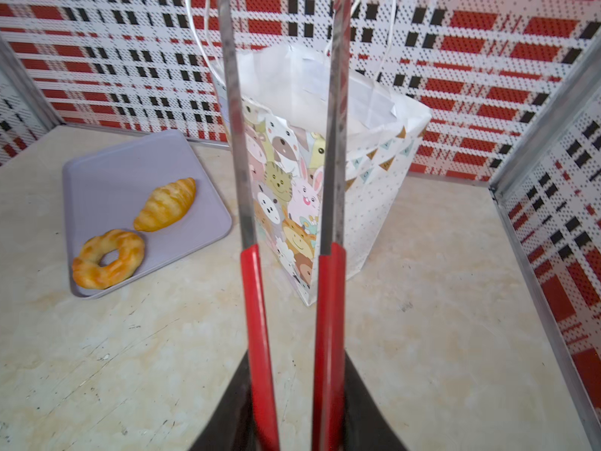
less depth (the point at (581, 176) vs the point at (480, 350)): The point at (480, 350).
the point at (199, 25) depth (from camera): 495mm.
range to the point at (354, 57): 494mm.
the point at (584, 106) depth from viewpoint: 440mm.
